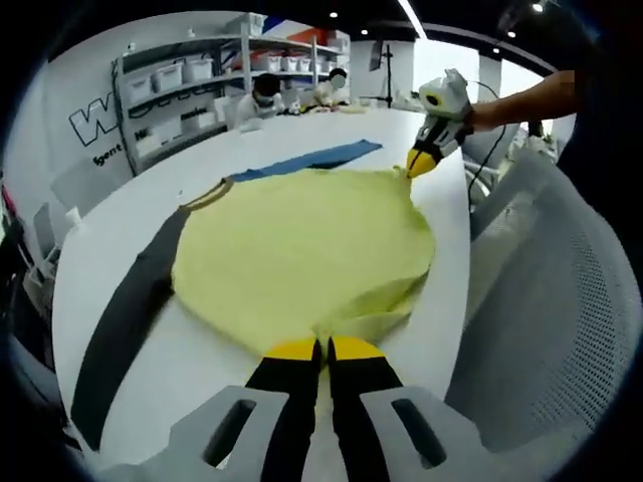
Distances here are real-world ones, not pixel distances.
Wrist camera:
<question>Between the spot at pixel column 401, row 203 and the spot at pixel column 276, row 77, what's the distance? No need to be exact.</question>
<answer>roughly 161 centimetres</answer>
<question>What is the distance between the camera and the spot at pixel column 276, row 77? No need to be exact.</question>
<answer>roughly 127 centimetres</answer>
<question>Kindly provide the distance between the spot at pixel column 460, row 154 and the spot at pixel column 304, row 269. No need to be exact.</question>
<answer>roughly 70 centimetres</answer>
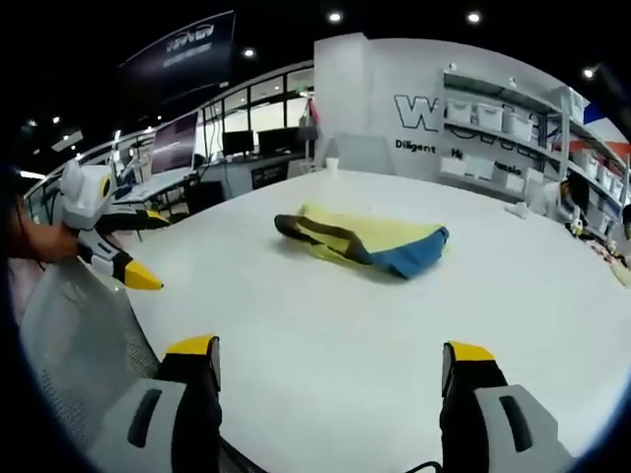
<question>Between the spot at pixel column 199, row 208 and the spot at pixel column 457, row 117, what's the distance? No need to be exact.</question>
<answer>roughly 320 centimetres</answer>
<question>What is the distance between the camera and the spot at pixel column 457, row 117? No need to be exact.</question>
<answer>roughly 145 centimetres</answer>
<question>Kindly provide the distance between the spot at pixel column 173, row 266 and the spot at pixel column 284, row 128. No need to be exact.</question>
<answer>roughly 359 centimetres</answer>
